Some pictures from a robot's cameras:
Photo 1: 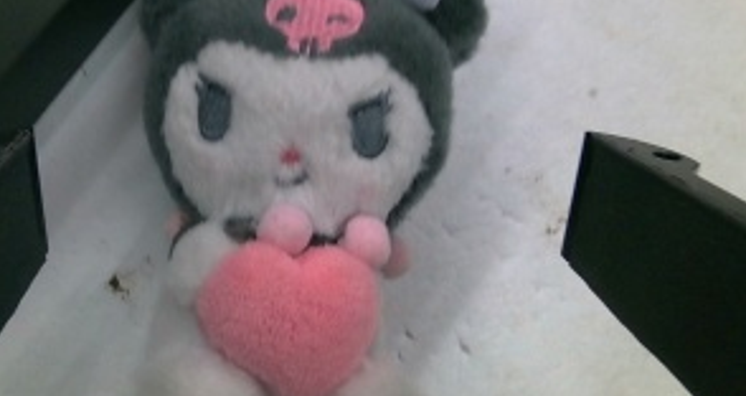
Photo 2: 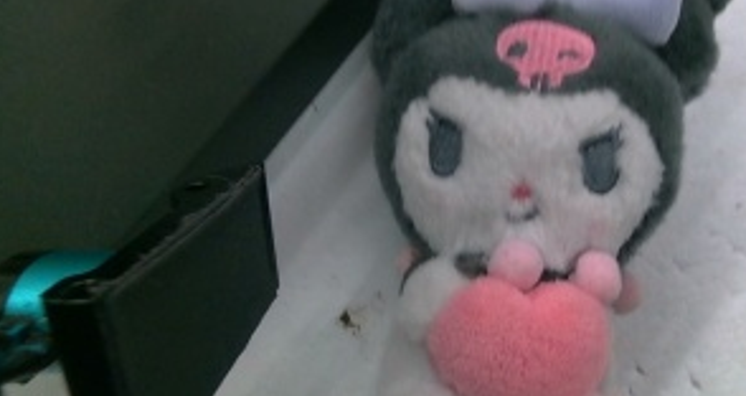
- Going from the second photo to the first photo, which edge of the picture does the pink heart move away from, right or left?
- right
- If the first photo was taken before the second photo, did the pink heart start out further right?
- no
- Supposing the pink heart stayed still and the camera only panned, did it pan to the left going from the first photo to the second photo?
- yes
